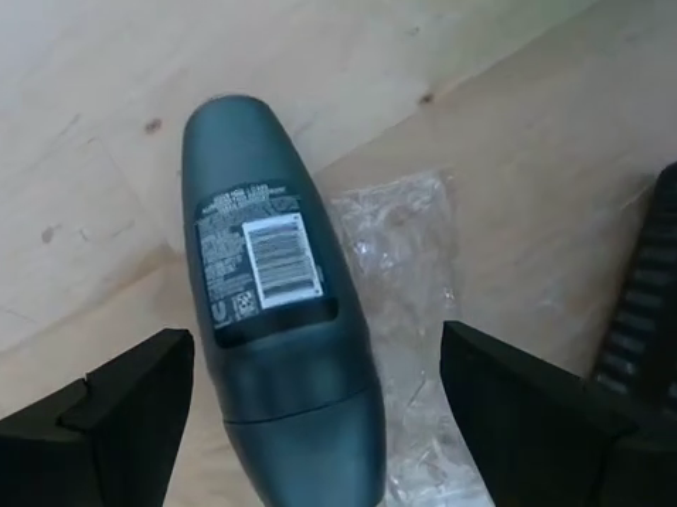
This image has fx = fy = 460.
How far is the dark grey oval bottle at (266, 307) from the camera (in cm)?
11.4
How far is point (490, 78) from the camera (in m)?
0.144
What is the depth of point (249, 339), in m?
0.107
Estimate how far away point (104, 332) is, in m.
0.155
